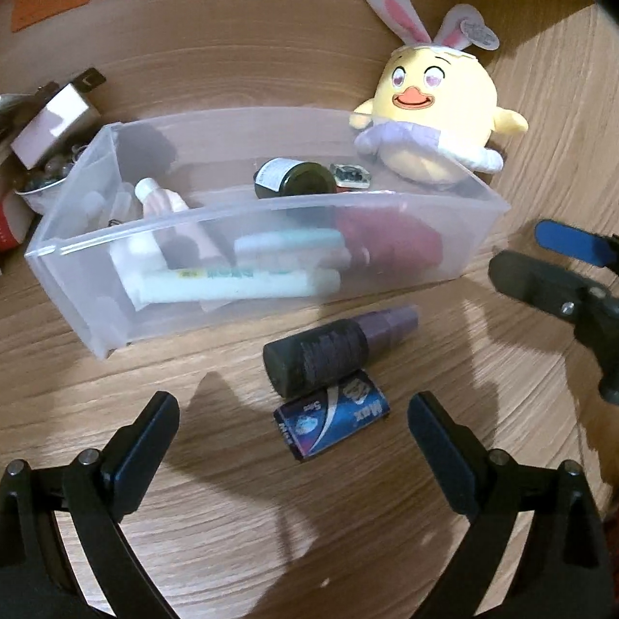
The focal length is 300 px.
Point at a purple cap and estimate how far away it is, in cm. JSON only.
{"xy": [389, 326], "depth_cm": 14.4}
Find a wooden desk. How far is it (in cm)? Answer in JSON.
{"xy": [246, 532], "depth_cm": 9.6}
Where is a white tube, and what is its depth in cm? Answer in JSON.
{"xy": [236, 286], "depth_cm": 13.6}
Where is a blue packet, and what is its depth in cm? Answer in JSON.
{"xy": [333, 421], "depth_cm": 12.4}
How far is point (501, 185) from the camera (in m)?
0.283
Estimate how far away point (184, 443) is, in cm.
11.7
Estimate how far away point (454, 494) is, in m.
0.064
